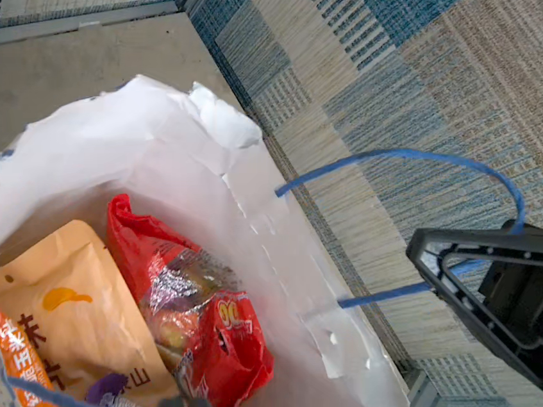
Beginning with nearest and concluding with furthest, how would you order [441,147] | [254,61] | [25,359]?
[25,359] < [441,147] < [254,61]

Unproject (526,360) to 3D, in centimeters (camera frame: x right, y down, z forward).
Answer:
(11.7, 6.9, 24.1)

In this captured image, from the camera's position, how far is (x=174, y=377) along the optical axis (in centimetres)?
32.6

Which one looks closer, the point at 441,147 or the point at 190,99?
the point at 190,99

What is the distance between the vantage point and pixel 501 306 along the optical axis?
0.258 meters

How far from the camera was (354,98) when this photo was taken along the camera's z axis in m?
0.687

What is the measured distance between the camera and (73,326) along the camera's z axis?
293 millimetres

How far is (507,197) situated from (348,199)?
0.724ft

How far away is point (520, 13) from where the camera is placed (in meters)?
0.535

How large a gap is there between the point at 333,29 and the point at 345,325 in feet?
1.581

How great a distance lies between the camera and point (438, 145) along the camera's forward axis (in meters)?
0.642

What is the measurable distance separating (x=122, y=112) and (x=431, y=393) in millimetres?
721

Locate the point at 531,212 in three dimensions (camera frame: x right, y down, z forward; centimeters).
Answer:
(31.0, 0.7, 61.2)

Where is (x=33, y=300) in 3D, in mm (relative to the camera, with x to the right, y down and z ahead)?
(-171, 66, 285)

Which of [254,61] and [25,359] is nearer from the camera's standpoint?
[25,359]

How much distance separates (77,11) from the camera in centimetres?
61.0

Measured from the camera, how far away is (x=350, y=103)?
0.693m

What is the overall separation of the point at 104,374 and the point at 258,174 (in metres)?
0.174

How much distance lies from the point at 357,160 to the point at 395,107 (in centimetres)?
10.0

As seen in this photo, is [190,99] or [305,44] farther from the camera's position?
[305,44]

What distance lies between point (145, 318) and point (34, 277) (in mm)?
87

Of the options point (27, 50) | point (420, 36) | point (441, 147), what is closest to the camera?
point (27, 50)

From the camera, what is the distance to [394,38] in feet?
2.035
